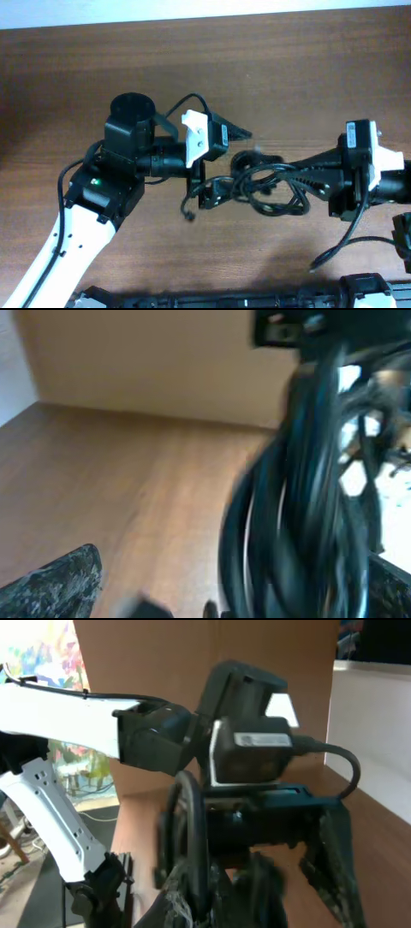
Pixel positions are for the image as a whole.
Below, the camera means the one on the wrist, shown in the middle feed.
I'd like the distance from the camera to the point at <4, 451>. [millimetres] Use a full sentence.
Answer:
The range from the camera to the point at <4, 451> is 698 millimetres.
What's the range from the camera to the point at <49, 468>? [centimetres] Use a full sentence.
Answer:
Measured from the camera, the point at <49, 468> is 65.8 centimetres away.
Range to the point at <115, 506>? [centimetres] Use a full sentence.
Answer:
The camera is separated from the point at <115, 506> by 57.8 centimetres.
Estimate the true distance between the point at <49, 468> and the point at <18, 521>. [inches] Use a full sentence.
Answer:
The vector from the point at <49, 468> to the point at <18, 521> has a length of 6.2 inches.
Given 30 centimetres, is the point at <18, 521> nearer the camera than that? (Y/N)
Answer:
N
